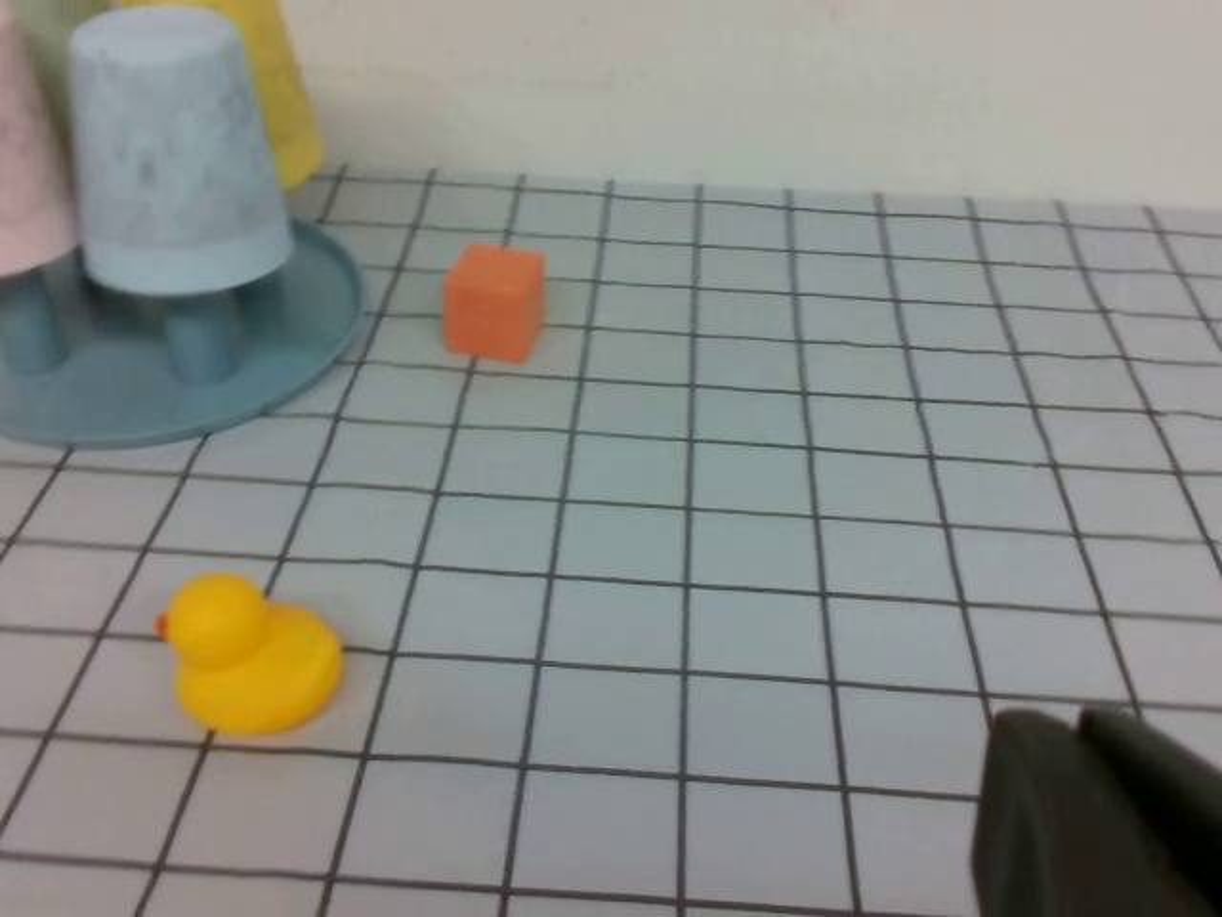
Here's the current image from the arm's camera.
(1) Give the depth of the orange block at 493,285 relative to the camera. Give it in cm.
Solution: Around 47.1 cm.
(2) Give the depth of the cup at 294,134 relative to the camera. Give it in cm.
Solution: Around 46.8 cm.
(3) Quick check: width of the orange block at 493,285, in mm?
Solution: That'd be about 43 mm.
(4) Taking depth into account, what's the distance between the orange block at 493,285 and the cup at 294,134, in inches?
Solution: Best guess: 3.9 in.
